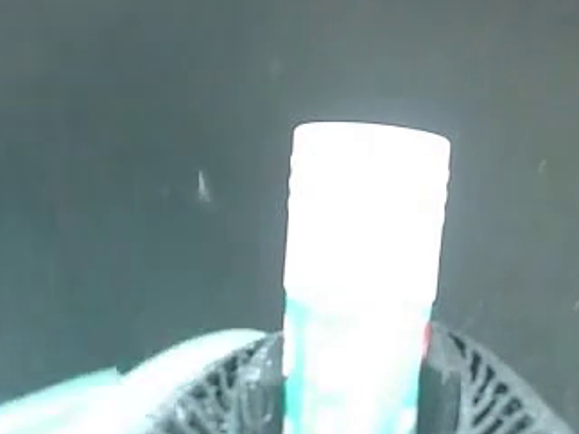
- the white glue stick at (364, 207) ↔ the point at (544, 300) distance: 18 centimeters.
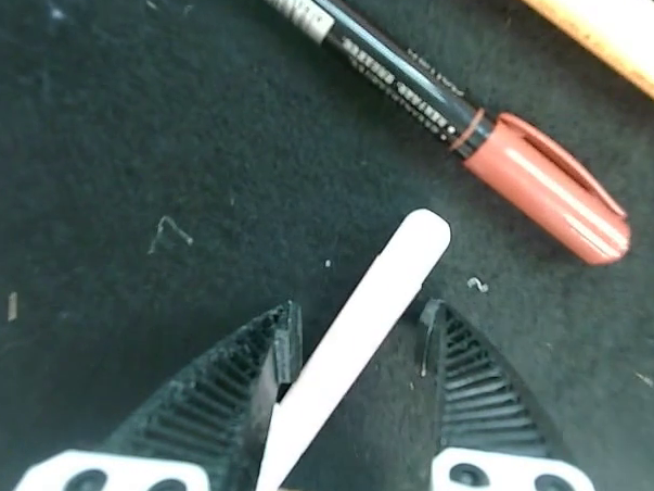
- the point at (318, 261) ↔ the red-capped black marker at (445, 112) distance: 5 centimeters.
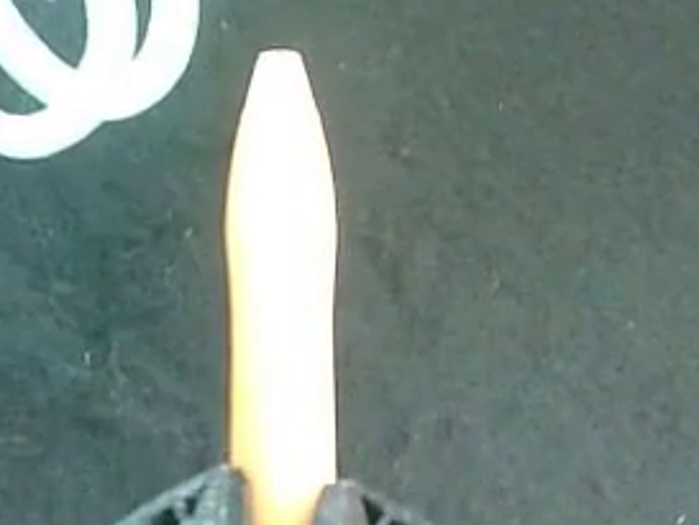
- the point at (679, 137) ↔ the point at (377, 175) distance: 7 centimeters.
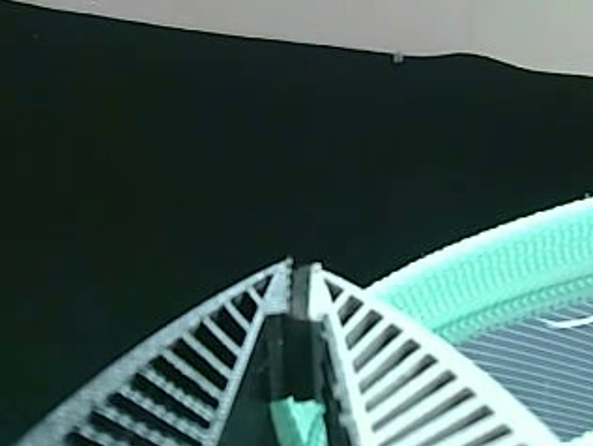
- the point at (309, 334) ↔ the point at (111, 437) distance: 4 centimeters.
